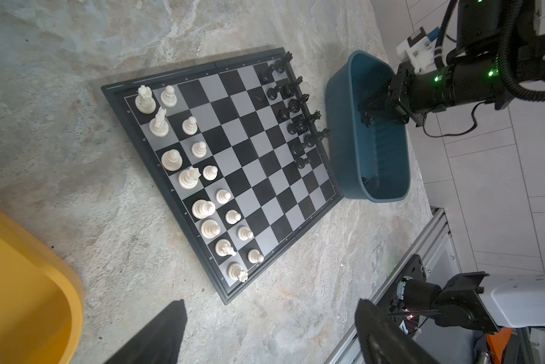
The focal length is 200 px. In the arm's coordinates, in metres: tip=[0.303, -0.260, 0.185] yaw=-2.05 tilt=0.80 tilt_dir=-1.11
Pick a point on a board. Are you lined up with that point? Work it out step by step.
Board: pixel (284, 196)
Where the gripper would land, going straight down: (191, 261)
Error right in the picture ~ 0.120 m
Error up in the picture ~ 0.078 m
Picture right, in the arm's axes = (cos(yaw), sin(yaw)) = (cos(-2.05), sin(-2.05)) = (-0.461, -0.887)
Picture up, in the arm's axes = (-sin(yaw), cos(yaw)) = (0.887, -0.461)
Move = error right * picture right + error up * picture up = 0.120 * (-0.461, -0.887) + 0.078 * (0.887, -0.461) = (0.014, -0.142) m
Goal = tip + move = (0.303, -0.260) + (0.014, -0.142) = (0.317, -0.402) m
Length of the move = sqrt(0.014**2 + (-0.142)**2) = 0.143 m
Lined up (within 0.02 m)? 0.143 >= 0.02, so no
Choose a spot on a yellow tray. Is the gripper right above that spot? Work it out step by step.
Yellow tray: pixel (37, 293)
Where the gripper would land, going straight down: (191, 261)
Error right in the picture ~ -0.125 m
Error up in the picture ~ -0.013 m
Picture right, in the arm's axes = (cos(yaw), sin(yaw)) = (cos(-2.05), sin(-2.05)) = (-0.461, -0.887)
Picture up, in the arm's axes = (-sin(yaw), cos(yaw)) = (0.887, -0.461)
Move = error right * picture right + error up * picture up = -0.125 * (-0.461, -0.887) + (-0.013) * (0.887, -0.461) = (0.046, 0.117) m
Goal = tip + move = (0.303, -0.260) + (0.046, 0.117) = (0.349, -0.143) m
Length of the move = sqrt(0.046**2 + 0.117**2) = 0.126 m
Lined up (within 0.02 m)? 0.126 >= 0.02, so no
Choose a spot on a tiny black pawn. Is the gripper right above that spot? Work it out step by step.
Tiny black pawn: pixel (282, 62)
Where the gripper would land, going straight down: (191, 261)
Error right in the picture ~ 0.108 m
Error up in the picture ~ 0.265 m
Picture right, in the arm's axes = (cos(yaw), sin(yaw)) = (cos(-2.05), sin(-2.05)) = (-0.461, -0.887)
Picture up, in the arm's axes = (-sin(yaw), cos(yaw)) = (0.887, -0.461)
Move = error right * picture right + error up * picture up = 0.108 * (-0.461, -0.887) + 0.265 * (0.887, -0.461) = (0.185, -0.218) m
Goal = tip + move = (0.303, -0.260) + (0.185, -0.218) = (0.488, -0.478) m
Length of the move = sqrt(0.185**2 + (-0.218)**2) = 0.286 m
Lined up (within 0.02 m)? 0.286 >= 0.02, so no
